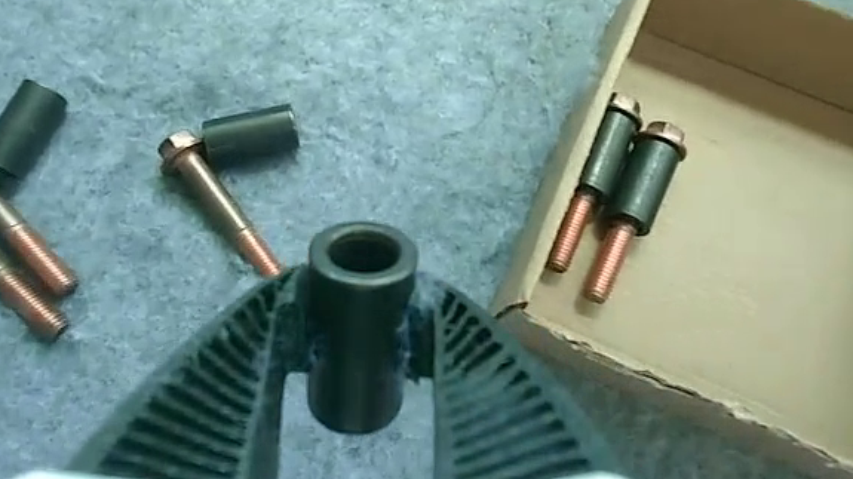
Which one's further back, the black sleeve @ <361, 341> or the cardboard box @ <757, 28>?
Probably the cardboard box.
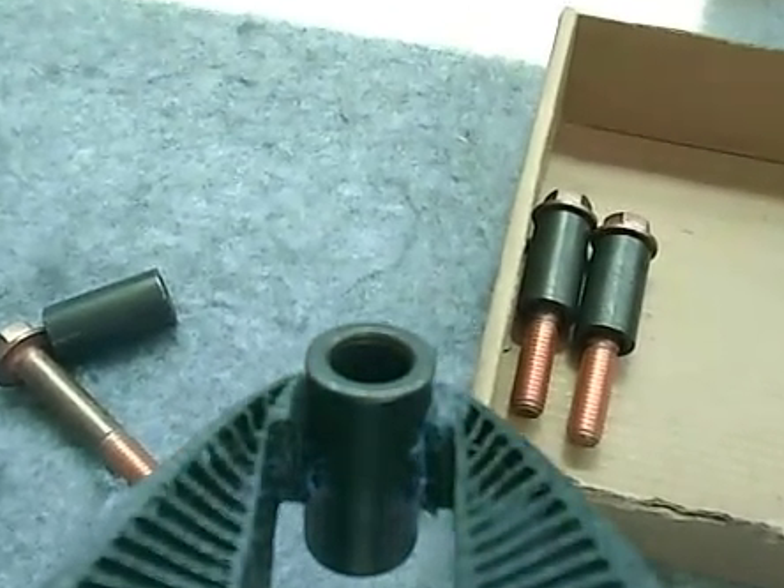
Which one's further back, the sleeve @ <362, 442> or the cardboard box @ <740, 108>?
Probably the cardboard box.
